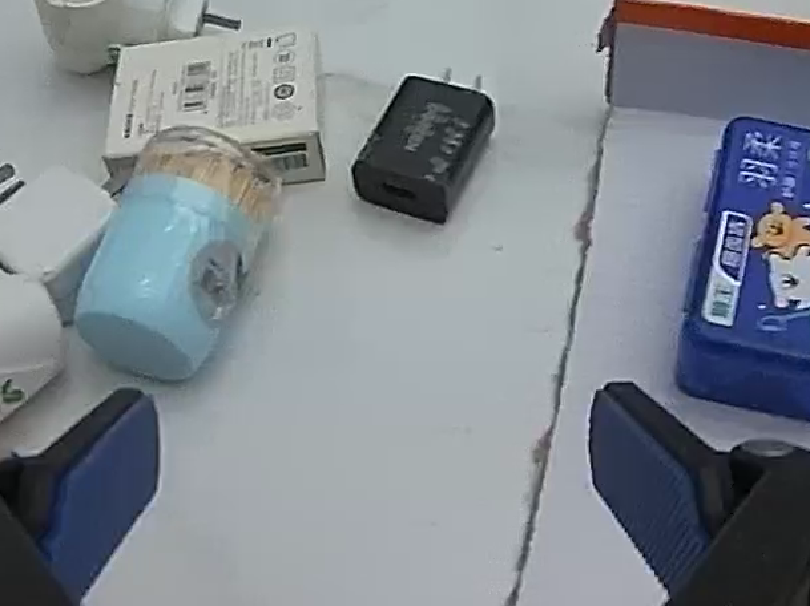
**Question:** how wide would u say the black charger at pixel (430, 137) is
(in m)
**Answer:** Approximately 0.036 m.

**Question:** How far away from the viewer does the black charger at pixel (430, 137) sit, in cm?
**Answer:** 33.2 cm or so.

